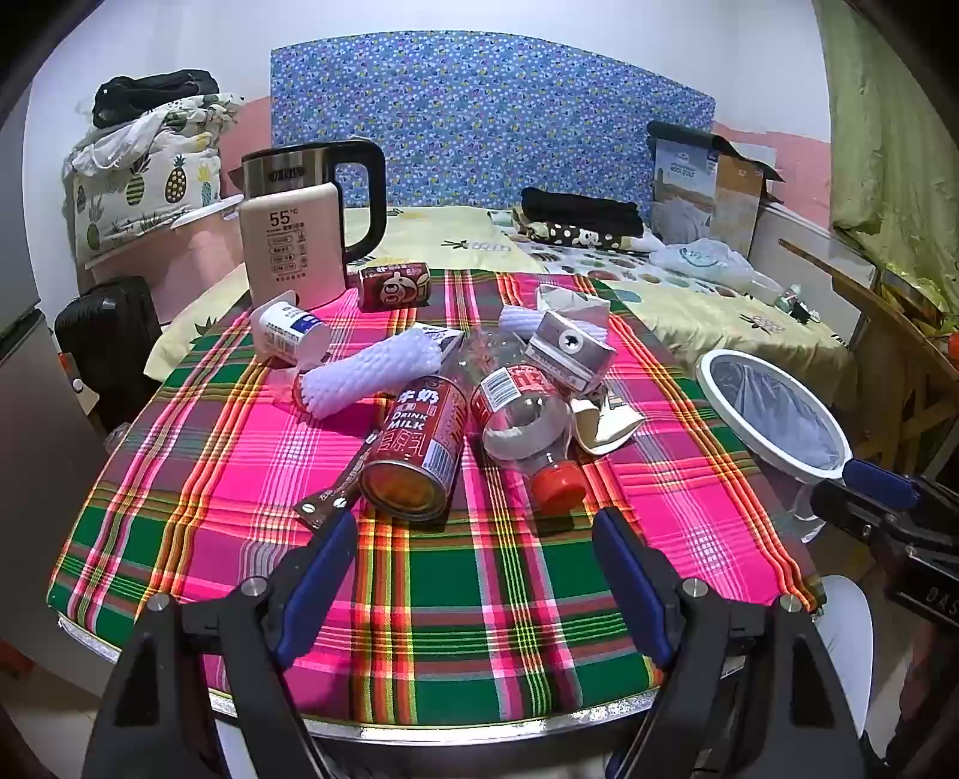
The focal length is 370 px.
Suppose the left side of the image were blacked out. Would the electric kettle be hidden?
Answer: Yes
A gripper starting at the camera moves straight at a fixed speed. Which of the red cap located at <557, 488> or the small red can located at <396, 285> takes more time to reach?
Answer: The small red can
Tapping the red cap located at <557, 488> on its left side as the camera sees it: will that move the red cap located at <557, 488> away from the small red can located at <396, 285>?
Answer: Yes
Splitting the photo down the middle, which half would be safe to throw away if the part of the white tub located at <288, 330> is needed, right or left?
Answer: Right
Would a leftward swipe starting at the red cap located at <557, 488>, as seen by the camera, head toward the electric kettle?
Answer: Yes
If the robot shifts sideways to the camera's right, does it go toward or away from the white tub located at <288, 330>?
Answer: Away from
